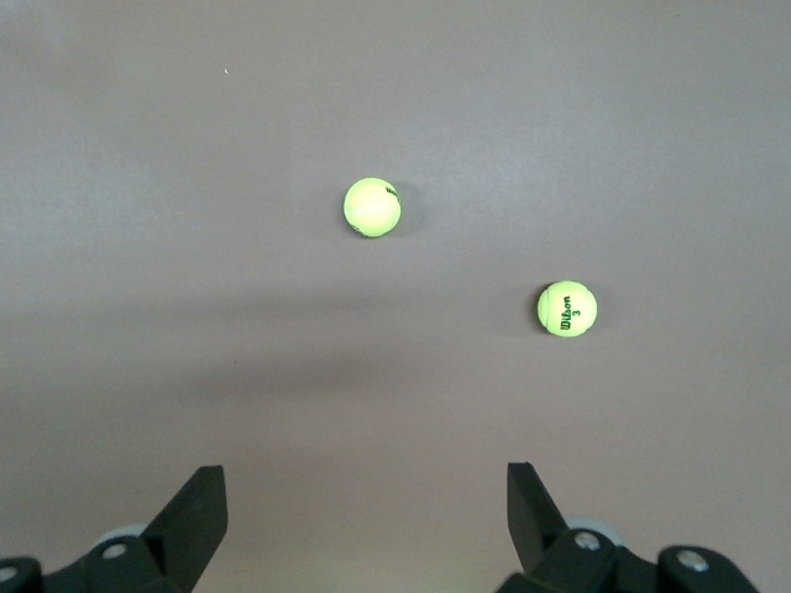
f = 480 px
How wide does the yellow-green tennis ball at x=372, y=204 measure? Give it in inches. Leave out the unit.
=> 2.6
